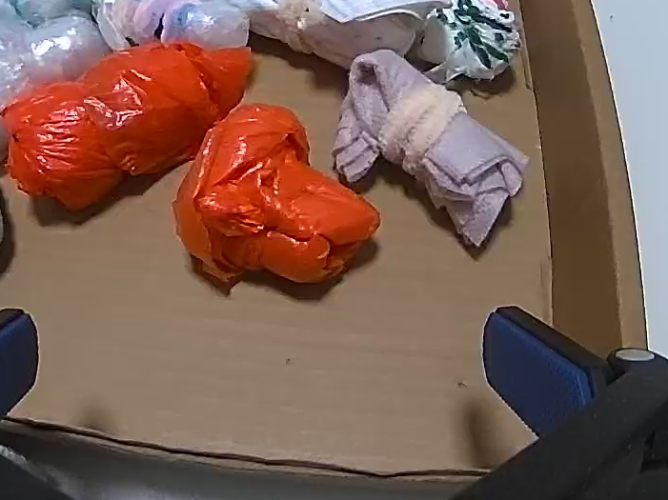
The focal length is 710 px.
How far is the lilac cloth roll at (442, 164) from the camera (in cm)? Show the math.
Real span ≈ 5.9 cm
Edge pixels: (344, 98), (504, 205)
Span in pixels = √((504 − 344)² + (205 − 98)²) = 192 px
Distance = focal length × real span ÷ span in pixels = 710 × 5.9 ÷ 192 = 21.8 cm
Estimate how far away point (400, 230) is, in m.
0.22
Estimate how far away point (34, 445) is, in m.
0.19
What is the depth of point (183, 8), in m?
0.23
